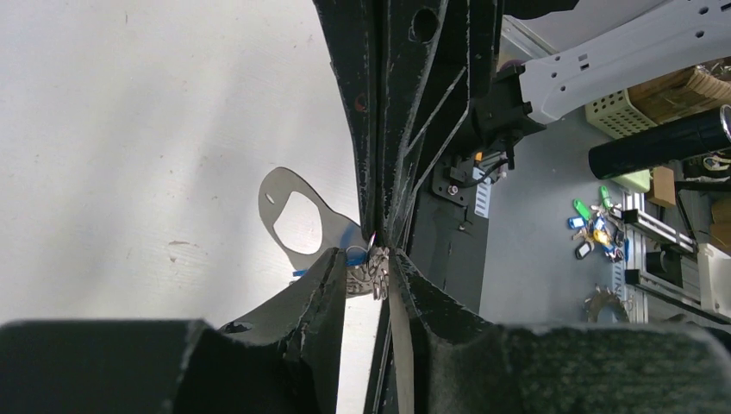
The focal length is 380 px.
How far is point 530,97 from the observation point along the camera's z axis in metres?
0.444

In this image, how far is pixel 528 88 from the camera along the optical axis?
446 mm

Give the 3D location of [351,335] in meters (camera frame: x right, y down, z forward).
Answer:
(-0.022, 0.142, 0.425)

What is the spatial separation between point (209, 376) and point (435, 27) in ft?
0.392

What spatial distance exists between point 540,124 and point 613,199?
1.385 ft

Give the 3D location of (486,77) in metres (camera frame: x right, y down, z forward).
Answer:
(0.052, -0.060, 0.168)

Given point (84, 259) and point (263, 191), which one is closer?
point (84, 259)

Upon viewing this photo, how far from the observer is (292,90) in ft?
1.461

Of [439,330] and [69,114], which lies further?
[69,114]

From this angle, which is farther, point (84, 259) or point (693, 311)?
point (693, 311)

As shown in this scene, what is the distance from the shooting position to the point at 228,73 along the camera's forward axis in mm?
412

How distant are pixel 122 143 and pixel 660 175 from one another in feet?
10.234

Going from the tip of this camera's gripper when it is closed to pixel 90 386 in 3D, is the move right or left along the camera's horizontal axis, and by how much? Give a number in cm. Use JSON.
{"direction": "left", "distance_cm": 2.1}

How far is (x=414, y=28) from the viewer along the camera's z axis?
121mm

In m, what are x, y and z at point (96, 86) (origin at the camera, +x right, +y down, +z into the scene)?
(-0.258, -0.116, 0.347)

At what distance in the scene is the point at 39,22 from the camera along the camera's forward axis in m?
0.336

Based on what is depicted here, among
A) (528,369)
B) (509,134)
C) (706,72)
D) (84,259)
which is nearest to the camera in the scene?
(528,369)

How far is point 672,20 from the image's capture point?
33.0cm

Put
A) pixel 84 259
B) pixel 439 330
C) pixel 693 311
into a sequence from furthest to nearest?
pixel 693 311 → pixel 84 259 → pixel 439 330

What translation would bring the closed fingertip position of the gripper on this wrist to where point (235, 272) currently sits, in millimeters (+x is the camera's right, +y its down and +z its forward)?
(-134, 44, 227)

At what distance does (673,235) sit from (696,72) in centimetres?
40.4

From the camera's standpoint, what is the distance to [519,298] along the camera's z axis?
0.571 meters

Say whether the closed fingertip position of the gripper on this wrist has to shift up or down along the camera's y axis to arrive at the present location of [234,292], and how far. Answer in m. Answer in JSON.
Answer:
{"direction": "down", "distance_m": 0.064}

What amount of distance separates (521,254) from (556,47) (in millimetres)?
420

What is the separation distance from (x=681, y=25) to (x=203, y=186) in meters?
0.467

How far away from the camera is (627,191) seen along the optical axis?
79.1cm

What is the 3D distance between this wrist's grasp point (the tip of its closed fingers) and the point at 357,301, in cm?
30.1
